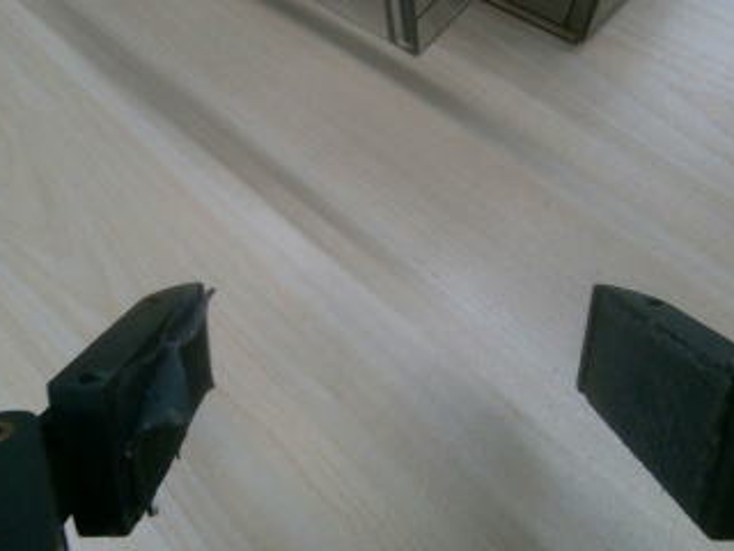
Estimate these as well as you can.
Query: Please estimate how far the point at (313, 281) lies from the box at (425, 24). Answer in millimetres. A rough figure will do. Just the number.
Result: 116
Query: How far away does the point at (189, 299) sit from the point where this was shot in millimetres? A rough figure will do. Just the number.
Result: 88
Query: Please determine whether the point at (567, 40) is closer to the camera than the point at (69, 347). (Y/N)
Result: N
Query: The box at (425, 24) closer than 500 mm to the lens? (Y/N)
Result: Y
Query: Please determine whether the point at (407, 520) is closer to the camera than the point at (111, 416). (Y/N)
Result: N
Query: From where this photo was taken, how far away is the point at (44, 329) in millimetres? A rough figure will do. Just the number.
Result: 160
